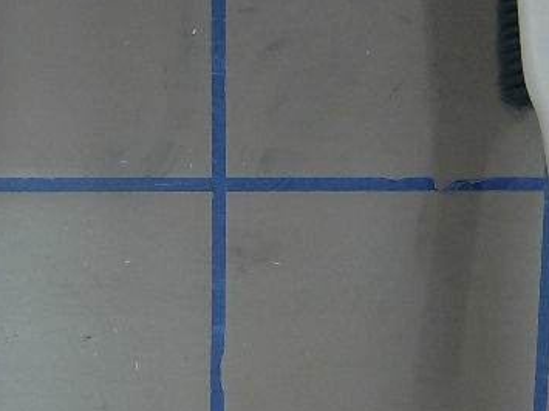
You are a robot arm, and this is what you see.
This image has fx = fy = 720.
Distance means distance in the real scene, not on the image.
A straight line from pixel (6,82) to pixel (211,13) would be 6 inches long.
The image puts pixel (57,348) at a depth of 20 inches.
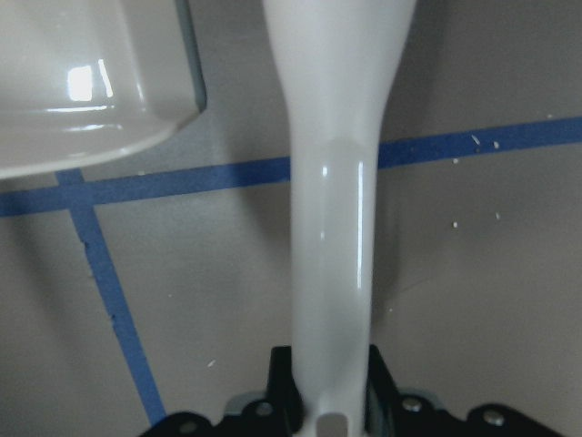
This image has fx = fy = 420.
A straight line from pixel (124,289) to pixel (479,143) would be 6 inches long.
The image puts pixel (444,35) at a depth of 6 inches.
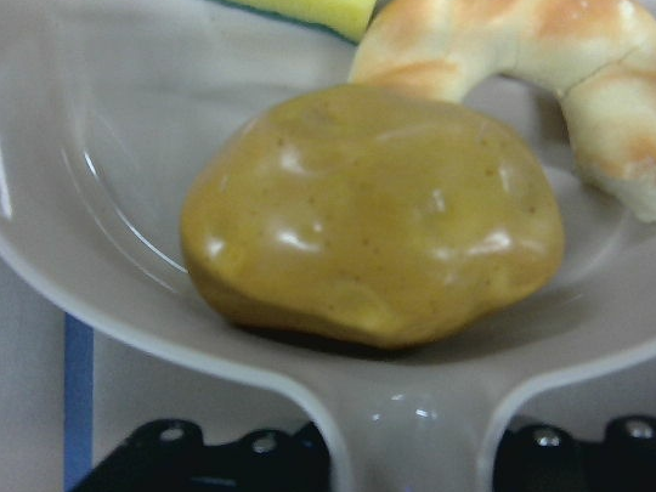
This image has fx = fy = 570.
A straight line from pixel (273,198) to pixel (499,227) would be 2 inches long.
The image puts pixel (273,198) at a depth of 5 inches.
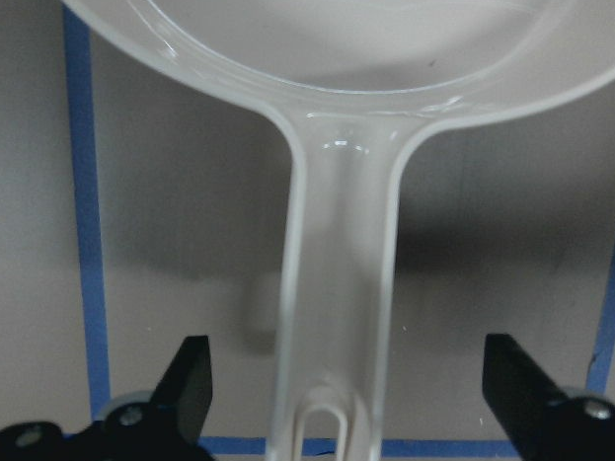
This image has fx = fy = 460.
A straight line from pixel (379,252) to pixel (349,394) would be 2 inches long.
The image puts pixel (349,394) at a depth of 7 inches.
